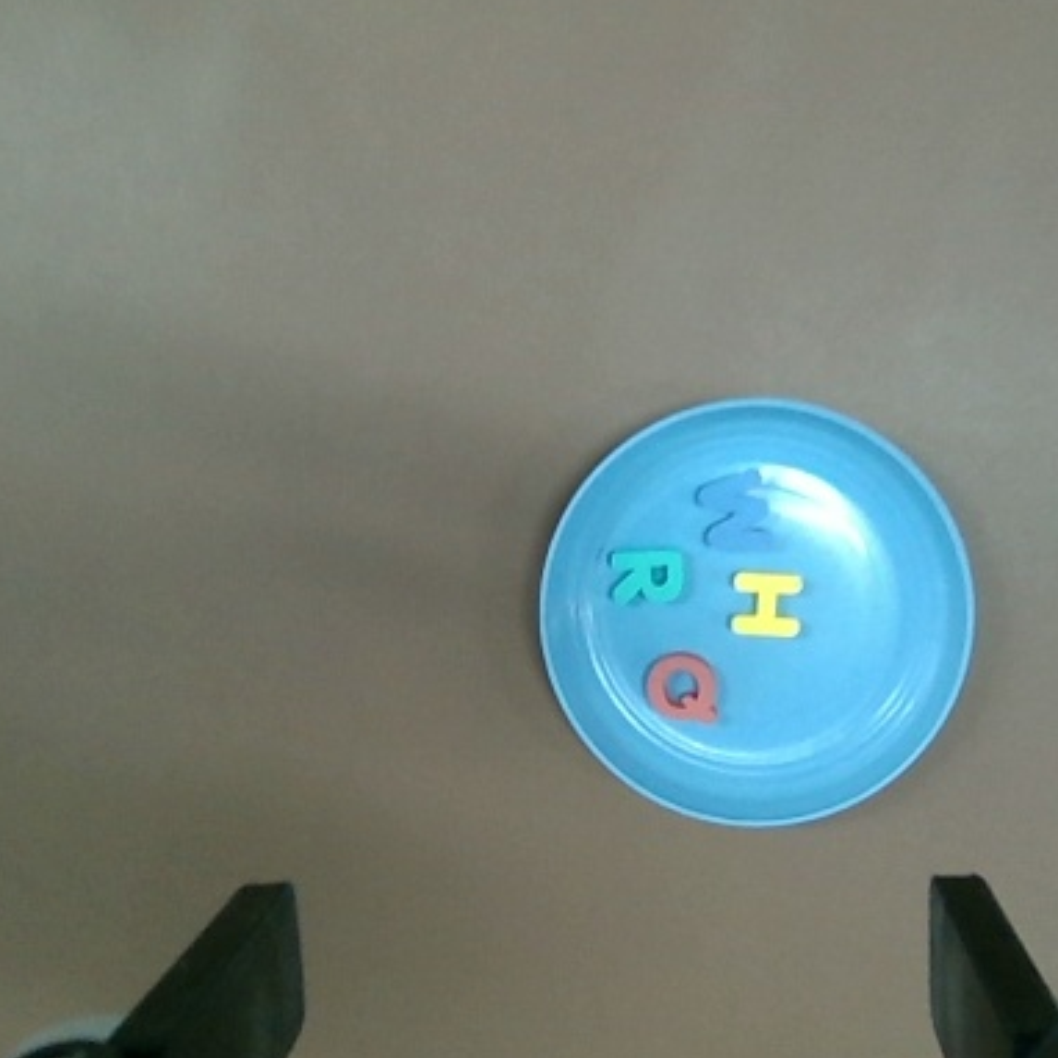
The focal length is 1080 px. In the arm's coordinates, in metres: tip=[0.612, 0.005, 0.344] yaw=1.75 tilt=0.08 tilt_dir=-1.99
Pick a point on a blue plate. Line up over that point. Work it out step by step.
Blue plate: pixel (757, 594)
Spot straight below the gripper: (708, 579)
Error right in the image ~ 0.023 m
Error up in the image ~ -0.006 m
Image right, in the arm's axes = (cos(yaw), sin(yaw)) = (cos(1.75), sin(1.75)) = (-0.178, 0.984)
Image up, in the arm's axes = (-sin(yaw), cos(yaw)) = (-0.984, -0.178)
Move = error right * image right + error up * image up = 0.023 * (-0.178, 0.984) + (-0.006) * (-0.984, -0.178) = (0.002, 0.024) m
Goal = tip + move = (0.612, 0.005) + (0.002, 0.024) = (0.614, 0.029) m
Length of the move = sqrt(0.002**2 + 0.024**2) = 0.024 m
Lined up already (within 0.02 m)? 0.024 >= 0.02, so no
